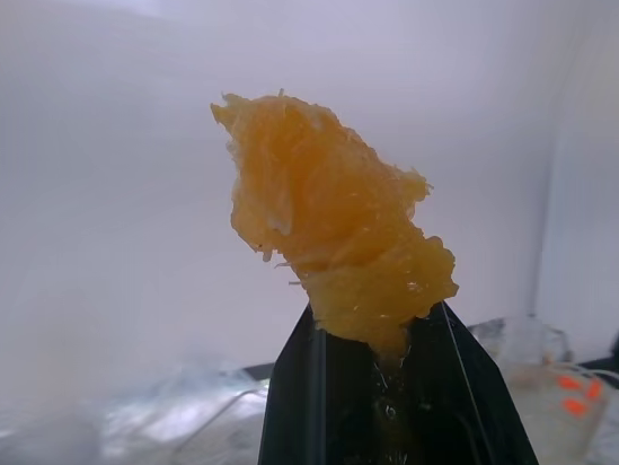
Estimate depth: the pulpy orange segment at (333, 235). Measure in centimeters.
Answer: The pulpy orange segment at (333, 235) sits about 7.1 cm away.
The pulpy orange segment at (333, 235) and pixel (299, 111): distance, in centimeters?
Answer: Somewhere around 2.1 cm.
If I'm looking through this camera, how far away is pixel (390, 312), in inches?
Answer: 2.7 in or so.
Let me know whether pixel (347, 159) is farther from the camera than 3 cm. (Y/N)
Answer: Y.
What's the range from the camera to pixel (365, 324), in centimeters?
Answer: Maybe 6.9 cm.
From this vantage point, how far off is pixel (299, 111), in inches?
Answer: The camera is 2.9 in from pixel (299, 111).
